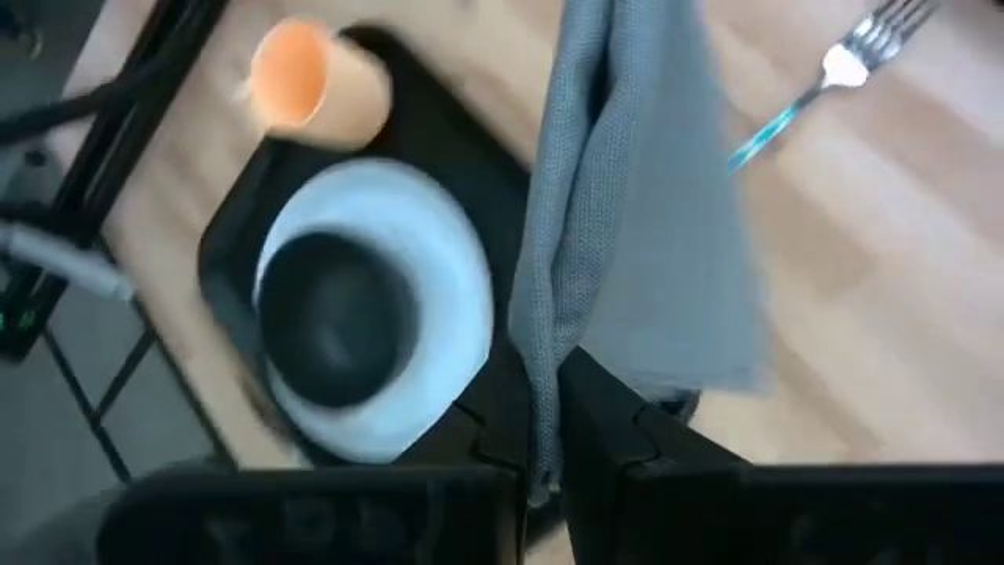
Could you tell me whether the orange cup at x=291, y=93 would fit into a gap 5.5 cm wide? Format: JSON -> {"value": false}
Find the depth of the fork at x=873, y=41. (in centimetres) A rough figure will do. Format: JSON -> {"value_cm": 32}
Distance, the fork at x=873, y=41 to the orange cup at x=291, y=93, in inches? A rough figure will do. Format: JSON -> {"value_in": 17}
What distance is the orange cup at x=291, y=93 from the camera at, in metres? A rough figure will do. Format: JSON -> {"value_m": 0.44}
